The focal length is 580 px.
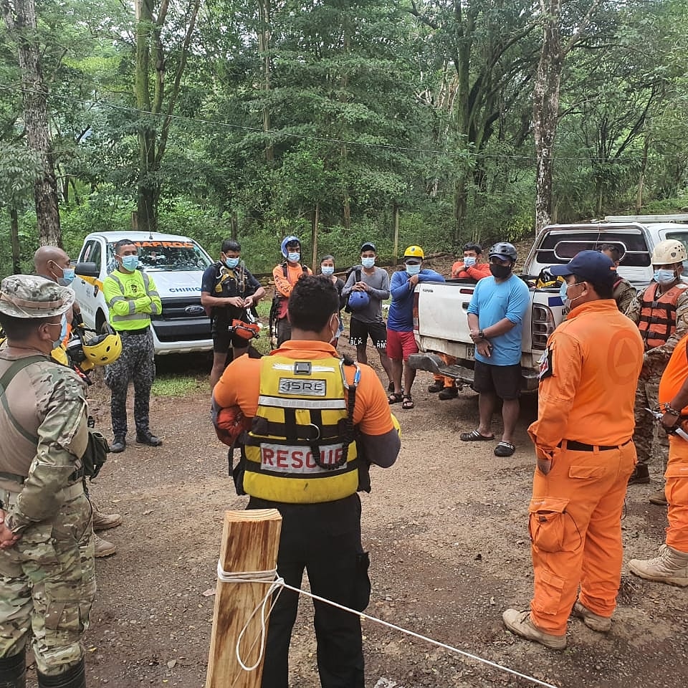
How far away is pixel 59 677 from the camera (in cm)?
227

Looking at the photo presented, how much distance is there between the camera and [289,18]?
1486 cm

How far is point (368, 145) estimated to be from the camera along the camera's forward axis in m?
14.5

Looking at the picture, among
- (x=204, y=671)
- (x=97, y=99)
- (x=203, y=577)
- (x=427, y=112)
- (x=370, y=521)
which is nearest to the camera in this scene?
(x=204, y=671)

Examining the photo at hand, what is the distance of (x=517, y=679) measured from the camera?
8.85ft

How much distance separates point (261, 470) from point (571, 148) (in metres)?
21.8

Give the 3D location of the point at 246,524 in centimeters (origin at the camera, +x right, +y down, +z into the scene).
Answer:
(-27, 51, 163)

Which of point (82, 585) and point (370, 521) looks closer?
point (82, 585)

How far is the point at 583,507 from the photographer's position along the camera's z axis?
2.72m

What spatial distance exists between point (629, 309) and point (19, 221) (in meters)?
19.8

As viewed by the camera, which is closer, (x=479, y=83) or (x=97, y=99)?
(x=97, y=99)

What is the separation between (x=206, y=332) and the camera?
8.09 m

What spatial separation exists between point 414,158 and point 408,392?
422 inches

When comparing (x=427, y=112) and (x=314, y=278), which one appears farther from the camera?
(x=427, y=112)

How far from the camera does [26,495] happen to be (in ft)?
6.93

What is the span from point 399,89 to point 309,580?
1510cm

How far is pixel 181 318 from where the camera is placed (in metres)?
8.01

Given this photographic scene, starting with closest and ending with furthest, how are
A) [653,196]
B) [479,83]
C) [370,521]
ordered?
[370,521], [479,83], [653,196]

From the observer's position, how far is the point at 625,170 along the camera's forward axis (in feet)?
70.1

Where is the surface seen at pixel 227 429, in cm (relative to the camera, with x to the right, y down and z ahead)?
(-46, 34, 231)

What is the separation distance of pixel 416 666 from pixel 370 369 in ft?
4.97

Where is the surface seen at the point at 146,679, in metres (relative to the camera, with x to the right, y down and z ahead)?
(-0.92, 1.57, 2.72)

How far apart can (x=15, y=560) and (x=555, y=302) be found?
4.47 meters
